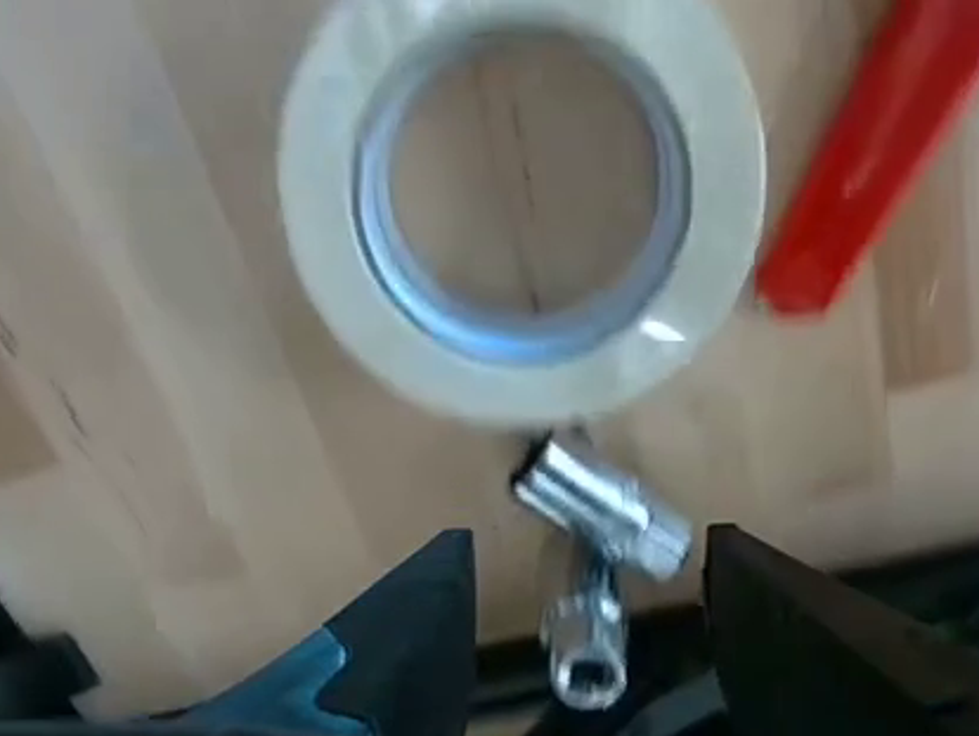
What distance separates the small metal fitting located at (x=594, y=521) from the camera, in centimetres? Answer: Around 23.8 centimetres.
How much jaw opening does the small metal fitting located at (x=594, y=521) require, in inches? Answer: That'd be about 1.0 inches.
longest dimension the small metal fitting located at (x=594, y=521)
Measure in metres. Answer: Around 0.060 metres long.
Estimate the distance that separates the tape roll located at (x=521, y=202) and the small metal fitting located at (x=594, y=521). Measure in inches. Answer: They're about 3.9 inches apart.
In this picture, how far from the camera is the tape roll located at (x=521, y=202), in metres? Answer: Close to 0.217 metres.
